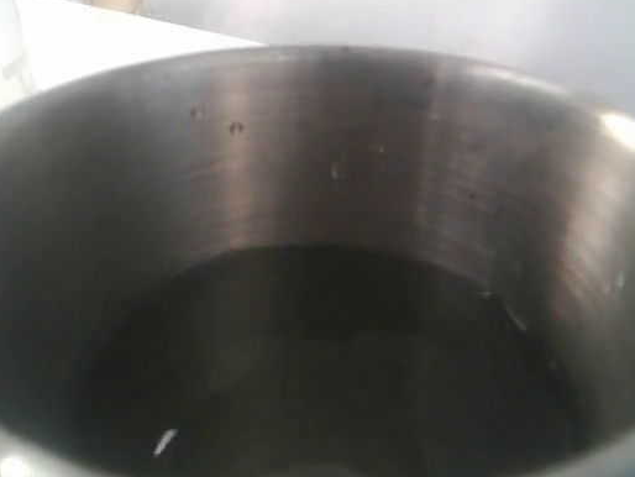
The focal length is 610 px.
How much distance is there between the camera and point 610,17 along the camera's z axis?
0.420 meters

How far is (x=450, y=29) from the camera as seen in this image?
0.486m

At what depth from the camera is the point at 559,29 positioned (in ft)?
1.447

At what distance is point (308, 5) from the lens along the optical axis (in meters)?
0.550

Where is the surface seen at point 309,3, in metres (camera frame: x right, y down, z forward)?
(-0.007, -0.214, 0.548)

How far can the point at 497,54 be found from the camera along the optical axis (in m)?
0.474

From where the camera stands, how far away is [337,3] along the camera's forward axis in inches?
20.95

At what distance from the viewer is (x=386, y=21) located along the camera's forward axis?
51.3 centimetres

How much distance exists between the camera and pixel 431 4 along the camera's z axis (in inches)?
19.12

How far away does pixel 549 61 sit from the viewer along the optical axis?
455 mm
